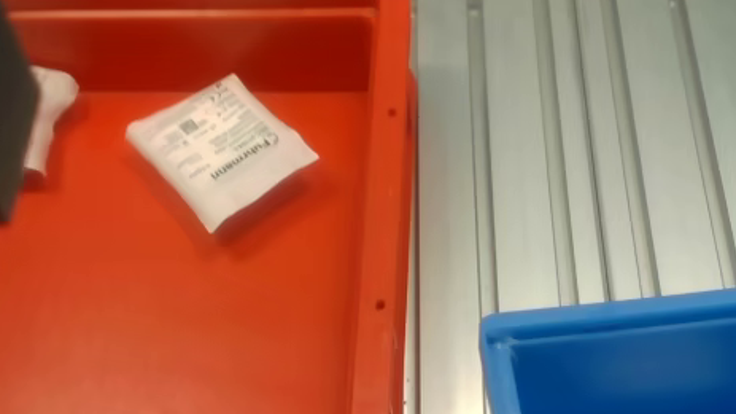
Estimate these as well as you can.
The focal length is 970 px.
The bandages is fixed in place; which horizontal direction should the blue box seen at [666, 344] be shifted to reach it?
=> left
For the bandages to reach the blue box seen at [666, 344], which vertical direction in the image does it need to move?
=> down
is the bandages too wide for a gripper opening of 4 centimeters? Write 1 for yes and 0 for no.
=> 1
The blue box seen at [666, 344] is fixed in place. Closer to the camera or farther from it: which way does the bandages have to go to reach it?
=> closer
